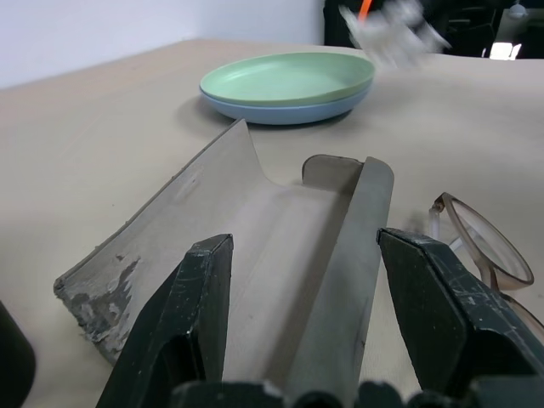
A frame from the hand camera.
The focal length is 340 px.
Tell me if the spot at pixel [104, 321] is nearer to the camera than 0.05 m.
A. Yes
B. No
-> B
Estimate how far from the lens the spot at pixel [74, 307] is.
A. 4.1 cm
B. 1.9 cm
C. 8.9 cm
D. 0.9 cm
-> C
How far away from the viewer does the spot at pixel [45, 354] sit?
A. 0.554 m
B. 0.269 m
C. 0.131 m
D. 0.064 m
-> C
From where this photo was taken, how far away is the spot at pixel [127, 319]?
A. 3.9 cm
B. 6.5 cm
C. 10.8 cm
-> C
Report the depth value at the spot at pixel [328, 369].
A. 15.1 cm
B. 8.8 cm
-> B
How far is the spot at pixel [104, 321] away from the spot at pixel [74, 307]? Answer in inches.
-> 0.5 in
